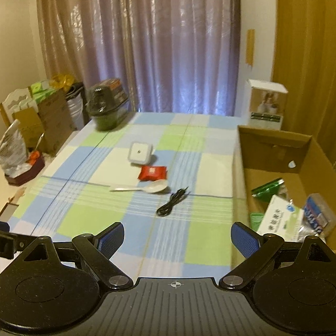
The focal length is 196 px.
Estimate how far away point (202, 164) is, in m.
0.542
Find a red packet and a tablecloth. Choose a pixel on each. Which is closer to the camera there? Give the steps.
Red packet: pixel (152, 172), depth ≈ 49.5 cm
Tablecloth: pixel (92, 221), depth ≈ 40.4 cm
Comparison: 40.4 < 49.5
Closer: tablecloth
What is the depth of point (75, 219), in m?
0.409
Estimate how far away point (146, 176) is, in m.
0.491
